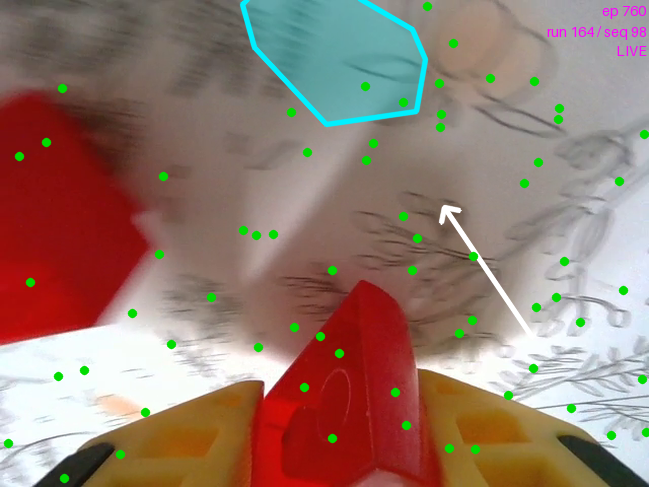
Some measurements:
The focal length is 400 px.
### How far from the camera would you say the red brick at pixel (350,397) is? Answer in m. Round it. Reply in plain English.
From the look of it, the red brick at pixel (350,397) is 0.06 m from the camera.

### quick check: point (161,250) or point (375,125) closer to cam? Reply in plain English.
Comparing point (161,250) and point (375,125), the smaller distance from the camera belongs to point (375,125).

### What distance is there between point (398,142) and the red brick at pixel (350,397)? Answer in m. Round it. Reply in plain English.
Measured in 3D, the distance from point (398,142) to the red brick at pixel (350,397) is 0.04 m.

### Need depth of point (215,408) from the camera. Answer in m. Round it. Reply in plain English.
Looking through the camera, point (215,408) is about 0.07 m away.

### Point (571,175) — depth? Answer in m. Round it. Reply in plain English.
The distance from the camera to point (571,175) is 0.06 m.

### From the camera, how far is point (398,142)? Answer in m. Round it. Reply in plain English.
Point (398,142) is at a depth of 0.06 m.

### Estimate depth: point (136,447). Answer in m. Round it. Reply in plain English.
Along the camera's viewing axis, point (136,447) is 0.06 m out.

